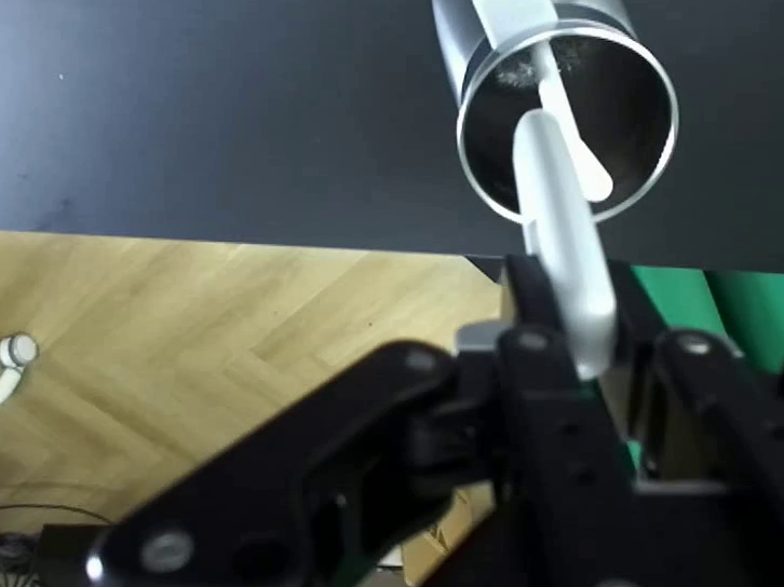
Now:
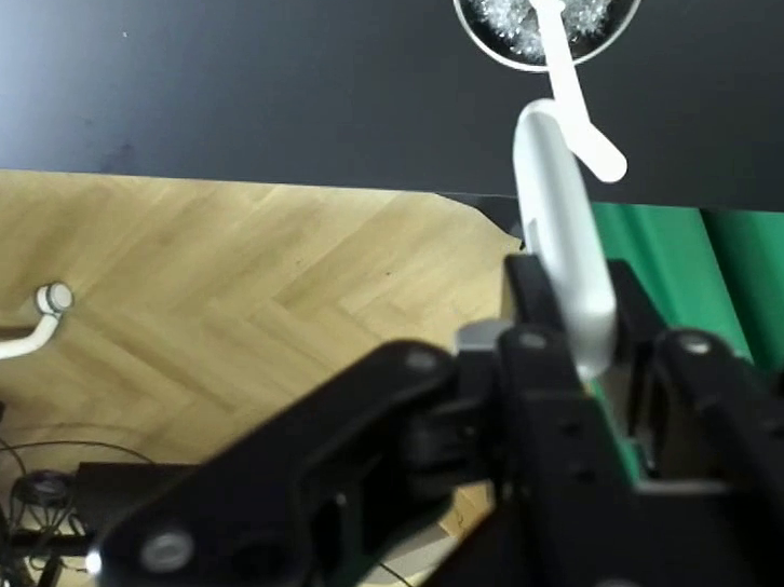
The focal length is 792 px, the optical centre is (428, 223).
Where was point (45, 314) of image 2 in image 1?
[7, 368]
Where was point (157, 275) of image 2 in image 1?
[126, 326]
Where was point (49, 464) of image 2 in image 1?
[10, 526]
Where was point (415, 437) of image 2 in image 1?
on the gripper
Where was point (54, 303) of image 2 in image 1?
[16, 356]
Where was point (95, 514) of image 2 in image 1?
[58, 580]
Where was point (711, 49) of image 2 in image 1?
[720, 95]
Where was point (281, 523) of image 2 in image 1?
on the gripper
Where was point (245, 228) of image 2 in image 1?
[220, 276]
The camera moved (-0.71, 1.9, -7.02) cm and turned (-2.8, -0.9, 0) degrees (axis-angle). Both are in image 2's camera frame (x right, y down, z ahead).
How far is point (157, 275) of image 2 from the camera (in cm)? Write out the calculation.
Match in image 1: (126, 326)
Lens distortion: small
With the camera's turn undone = (126, 326) rotated by (2.8, 0.9, 0) degrees = (142, 286)
Parallax in x = 142 - 157 = -15 px
Pixels from centre = 142 - 428 = -286 px
Depth = (focal length * move right - pixels from centre * move ahead) / parallax = (792 * (-0.71) - (-286) * (-7.02)) / (-15) = (-562.32 - 2007.72) / (-15) = -2570.04 / (-15) = 171.3 cm
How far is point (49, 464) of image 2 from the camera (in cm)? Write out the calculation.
Match in image 1: (10, 526)
Lens distortion: small
With the camera's turn undone = (10, 526) rotated by (2.8, 0.9, 0) degrees = (33, 480)
Parallax in x = 33 - 49 = -16 px
Pixels from centre = 33 - 428 = -395 px
Depth = (focal length * move right - pixels from centre * move ahead) / parallax = (792 * (-0.71) - (-395) * (-7.02)) / (-16) = (-562.32 - 2772.9) / (-16) = -3335.22 / (-16) = 208.5 cm
